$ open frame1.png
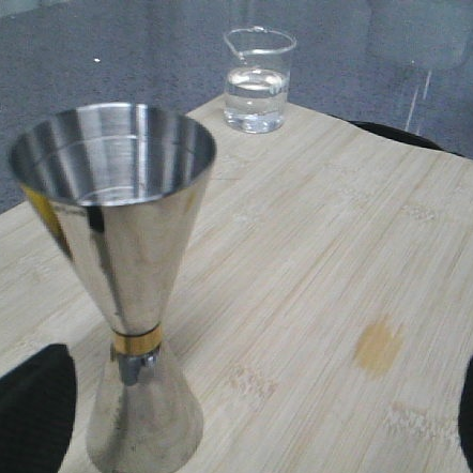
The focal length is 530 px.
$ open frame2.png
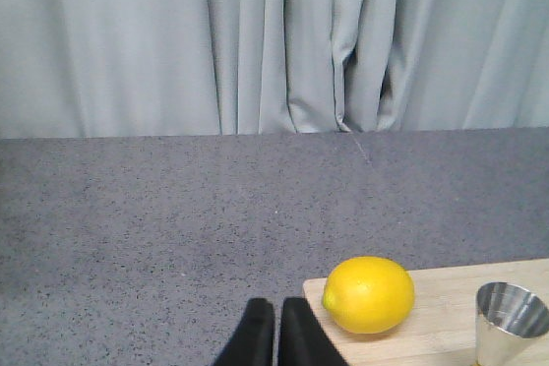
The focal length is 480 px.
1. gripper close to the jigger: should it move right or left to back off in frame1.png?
right
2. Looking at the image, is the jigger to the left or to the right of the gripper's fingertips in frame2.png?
right
